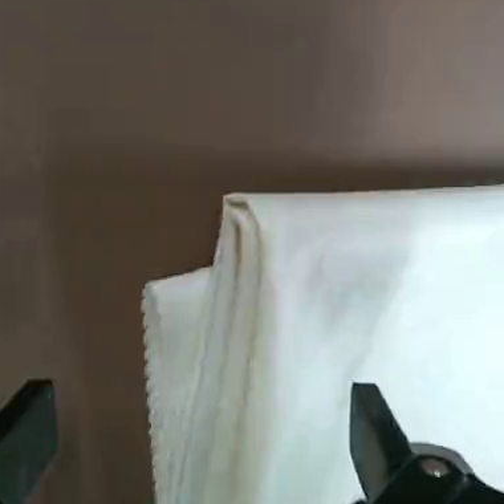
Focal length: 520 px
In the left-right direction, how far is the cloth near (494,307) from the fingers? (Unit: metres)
Roughly 0.133 m right for the cloth.
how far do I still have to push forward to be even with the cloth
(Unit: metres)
About 0.095 m along the axis.
